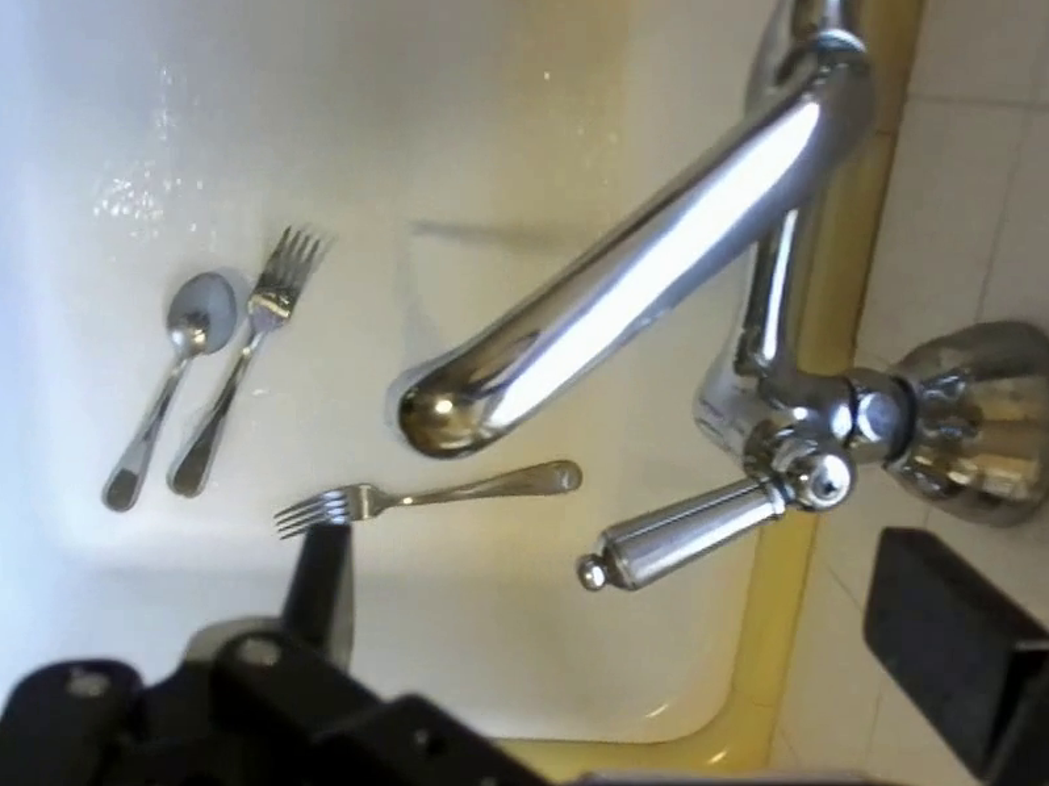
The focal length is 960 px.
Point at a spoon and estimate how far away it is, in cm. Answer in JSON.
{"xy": [204, 302], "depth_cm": 61.4}
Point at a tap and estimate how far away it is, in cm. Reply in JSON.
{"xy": [801, 423], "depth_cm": 28.5}
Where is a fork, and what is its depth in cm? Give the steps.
Pixel: (292, 259)
Endpoints: (175, 490), (307, 233)
Apparent size = √((307 - 175)² + (490 - 233)²) = 289 px
True size ≈ 20.2 cm
Depth = focal length × true size / apparent size = 960 × 20.2 / 289 = 67.1 cm
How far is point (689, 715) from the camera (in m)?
0.56
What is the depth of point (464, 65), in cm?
57.5
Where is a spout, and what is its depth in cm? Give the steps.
Pixel: (467, 394)
Endpoints: (415, 449), (868, 68)
Apparent size = √((868 - 415)² + (449 - 68)²) = 592 px
True size ≈ 16.4 cm
Depth = focal length × true size / apparent size = 960 × 16.4 / 592 = 26.6 cm
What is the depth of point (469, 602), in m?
0.66
